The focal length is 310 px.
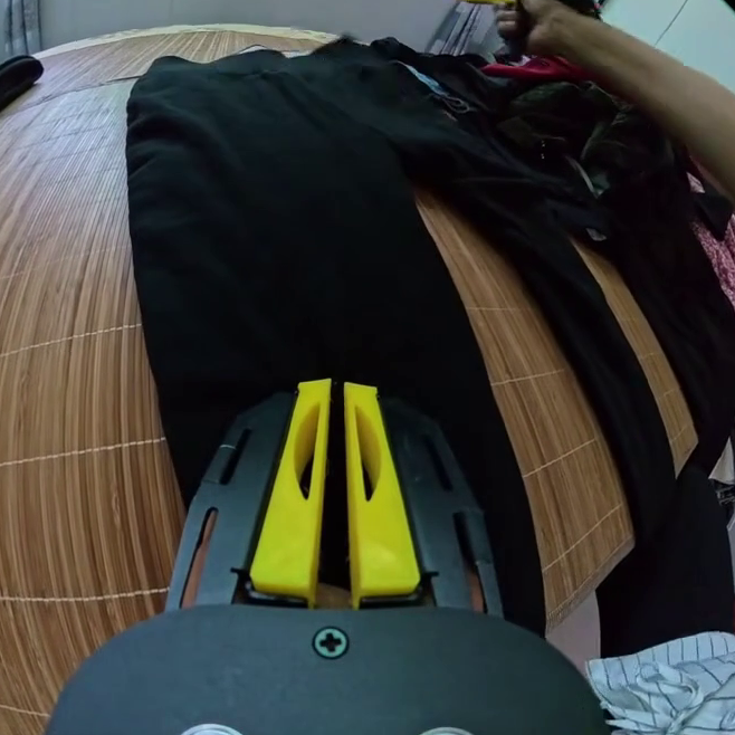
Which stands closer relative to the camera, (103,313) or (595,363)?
(103,313)

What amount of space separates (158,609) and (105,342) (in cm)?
15.7

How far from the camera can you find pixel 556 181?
567 mm

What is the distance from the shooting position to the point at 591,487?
249 millimetres

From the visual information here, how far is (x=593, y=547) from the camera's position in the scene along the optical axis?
220 mm

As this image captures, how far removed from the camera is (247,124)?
270 mm

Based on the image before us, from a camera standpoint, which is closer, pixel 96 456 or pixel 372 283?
pixel 96 456

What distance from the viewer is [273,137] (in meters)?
0.270

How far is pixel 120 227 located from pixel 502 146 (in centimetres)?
74.0

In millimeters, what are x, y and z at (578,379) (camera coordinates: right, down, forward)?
(236, 8, 312)

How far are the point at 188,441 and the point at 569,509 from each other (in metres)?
0.296

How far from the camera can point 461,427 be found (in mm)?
205

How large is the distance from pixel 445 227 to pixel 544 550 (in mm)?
335

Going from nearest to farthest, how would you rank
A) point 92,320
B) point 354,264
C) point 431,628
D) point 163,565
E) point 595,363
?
point 431,628 → point 163,565 → point 92,320 → point 354,264 → point 595,363

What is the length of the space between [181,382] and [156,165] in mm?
217

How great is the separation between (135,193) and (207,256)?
0.107 meters

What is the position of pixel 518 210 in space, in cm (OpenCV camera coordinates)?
(19.9, -20.6, 36.4)

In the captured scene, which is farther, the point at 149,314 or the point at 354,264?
the point at 354,264

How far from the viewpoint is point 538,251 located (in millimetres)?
337

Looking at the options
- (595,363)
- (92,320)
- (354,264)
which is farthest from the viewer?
(595,363)

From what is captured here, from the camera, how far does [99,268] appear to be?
0.560 feet

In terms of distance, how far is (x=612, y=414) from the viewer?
288 millimetres

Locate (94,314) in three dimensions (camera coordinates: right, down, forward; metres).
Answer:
(-0.176, -0.040, 0.156)
